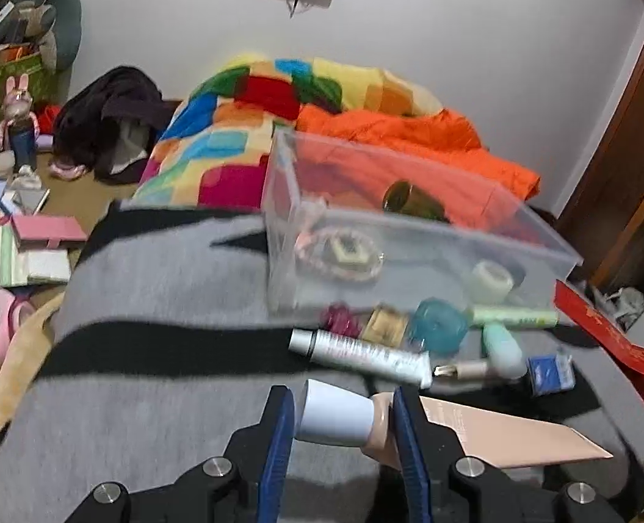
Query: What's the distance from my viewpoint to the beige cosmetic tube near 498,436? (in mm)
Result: Somewhere near 121 mm.
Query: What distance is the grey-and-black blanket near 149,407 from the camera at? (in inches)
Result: Approximately 6.1 in.
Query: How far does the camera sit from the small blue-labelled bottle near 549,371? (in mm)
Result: Estimated at 226 mm.
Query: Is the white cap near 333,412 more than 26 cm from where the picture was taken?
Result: No
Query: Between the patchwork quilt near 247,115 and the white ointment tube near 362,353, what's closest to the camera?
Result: The white ointment tube, I think.
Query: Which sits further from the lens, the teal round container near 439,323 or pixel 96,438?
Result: The teal round container near 439,323, it's more distant.
